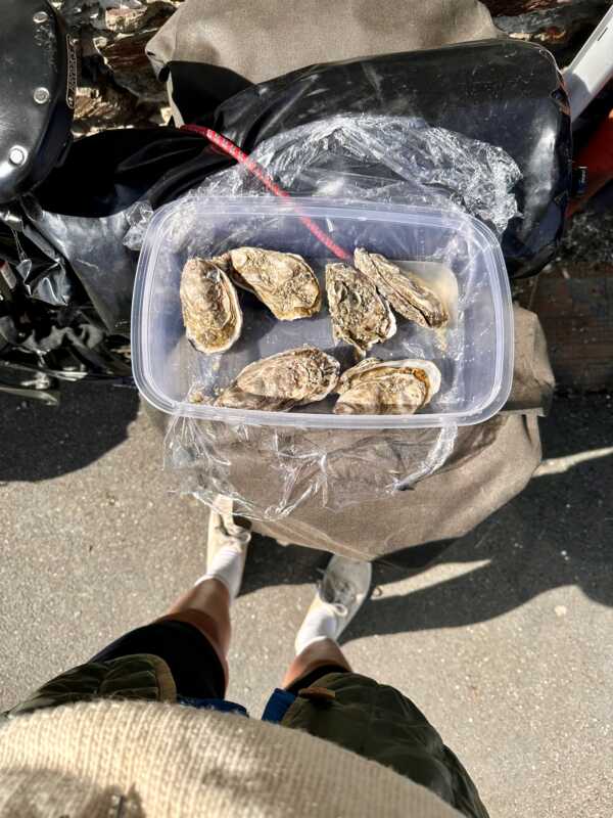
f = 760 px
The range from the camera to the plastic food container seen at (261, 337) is 54cm.
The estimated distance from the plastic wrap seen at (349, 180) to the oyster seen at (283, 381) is 14cm.
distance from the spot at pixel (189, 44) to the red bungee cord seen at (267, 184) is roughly 11cm
